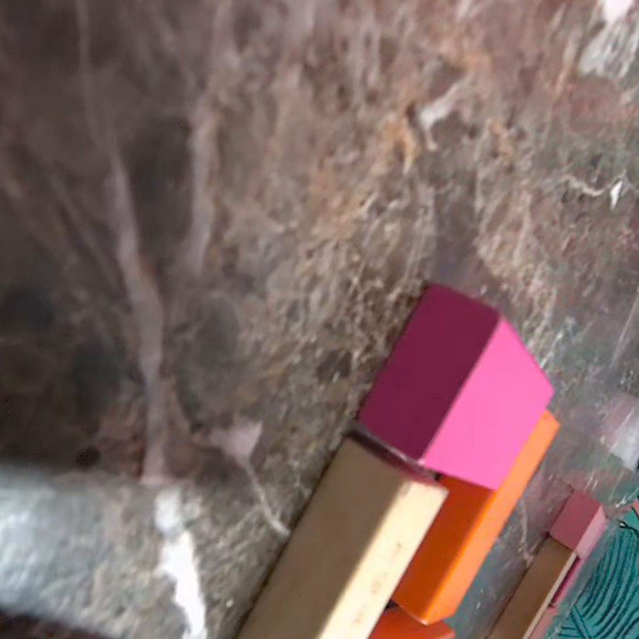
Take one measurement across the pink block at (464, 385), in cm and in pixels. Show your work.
Physical size ≈ 2.7 cm
Edges: (421, 463), (502, 318)
Size in pixels = sqrt((502 - 421)^2 + (463 - 318)^2) = 166 px
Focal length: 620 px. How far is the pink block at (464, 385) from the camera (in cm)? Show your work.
Depth = focal length * physical size / size in pixels = 620 * 2.7 / 166 = 10.1 cm
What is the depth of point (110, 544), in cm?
8.1
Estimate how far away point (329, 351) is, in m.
0.100
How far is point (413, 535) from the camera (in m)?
0.121
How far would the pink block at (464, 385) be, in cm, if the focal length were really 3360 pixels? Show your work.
Depth = focal length * physical size / size in pixels = 3360 * 2.7 / 166 = 54.7 cm
